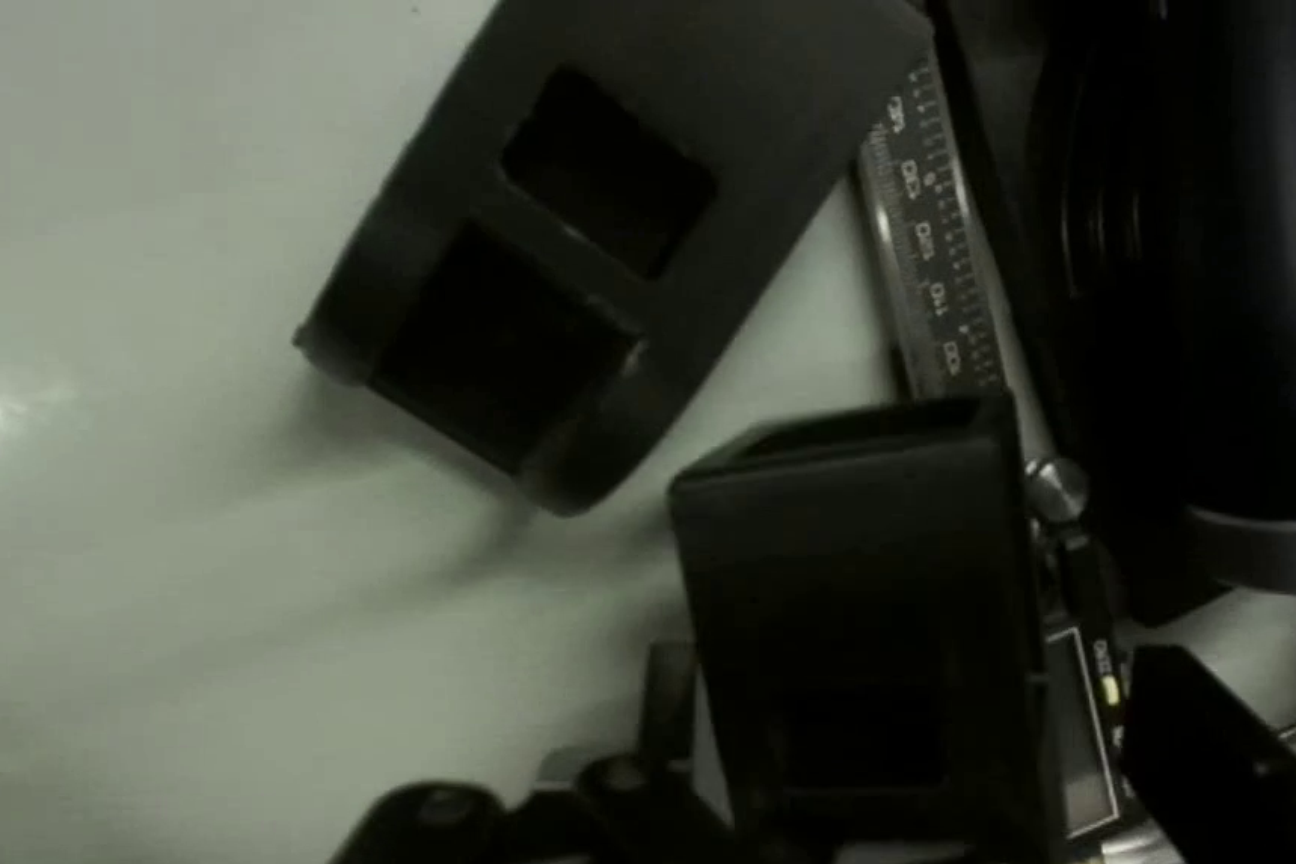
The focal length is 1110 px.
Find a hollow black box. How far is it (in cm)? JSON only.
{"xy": [626, 156], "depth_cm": 13.6}
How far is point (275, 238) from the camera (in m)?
0.165
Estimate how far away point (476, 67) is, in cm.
12.5
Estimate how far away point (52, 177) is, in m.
0.157
